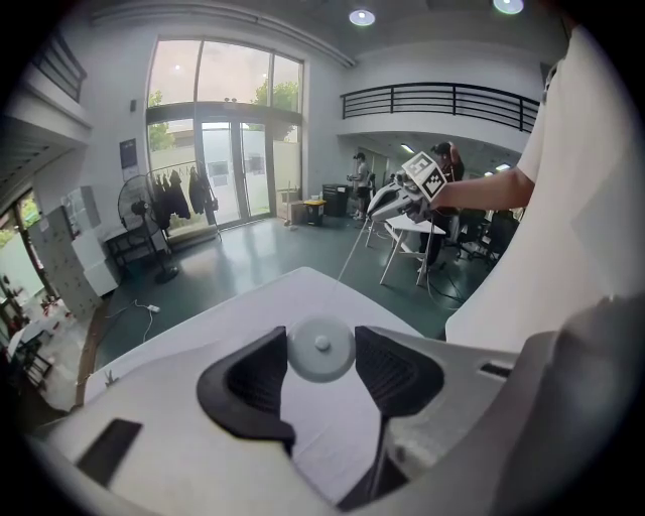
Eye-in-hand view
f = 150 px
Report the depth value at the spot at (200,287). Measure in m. approximately 1.62 m
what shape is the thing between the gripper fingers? It's a round disc with a small round knob in the middle.
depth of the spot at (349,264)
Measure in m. approximately 2.22 m
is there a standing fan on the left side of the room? Yes, there's a standing fan near the hanging clothes.
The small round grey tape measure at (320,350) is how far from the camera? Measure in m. approximately 0.09 m
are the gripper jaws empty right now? No, they're holding an object.
